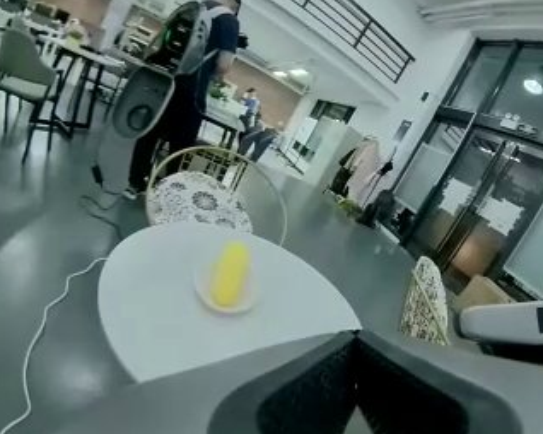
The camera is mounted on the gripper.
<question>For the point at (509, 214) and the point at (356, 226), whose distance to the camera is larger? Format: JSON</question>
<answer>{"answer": "point at (356, 226)"}</answer>
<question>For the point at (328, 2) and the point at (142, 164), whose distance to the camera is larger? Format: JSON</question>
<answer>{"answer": "point at (328, 2)"}</answer>
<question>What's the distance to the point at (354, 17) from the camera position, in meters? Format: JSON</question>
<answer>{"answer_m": 4.19}</answer>
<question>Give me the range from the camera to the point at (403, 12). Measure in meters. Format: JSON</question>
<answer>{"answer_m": 4.17}</answer>
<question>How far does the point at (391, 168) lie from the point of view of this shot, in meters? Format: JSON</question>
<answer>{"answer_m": 4.49}</answer>
